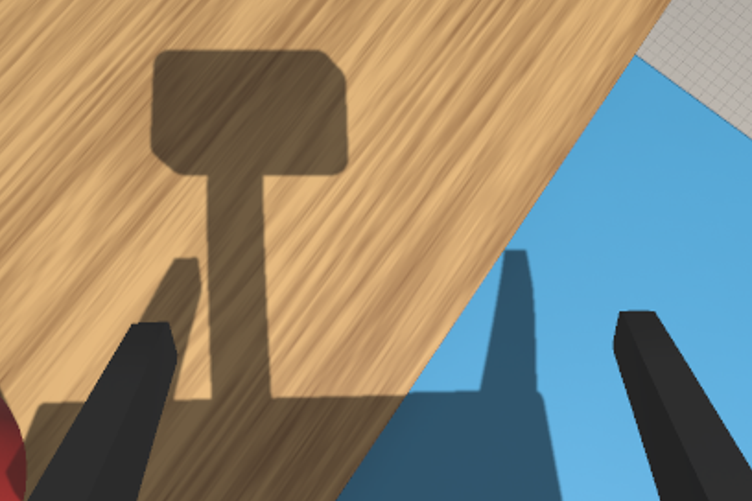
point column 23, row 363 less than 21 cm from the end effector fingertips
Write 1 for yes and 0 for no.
1
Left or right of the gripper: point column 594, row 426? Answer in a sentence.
For point column 594, row 426, it's right.
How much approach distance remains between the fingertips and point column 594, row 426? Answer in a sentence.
It's 3.2 cm.
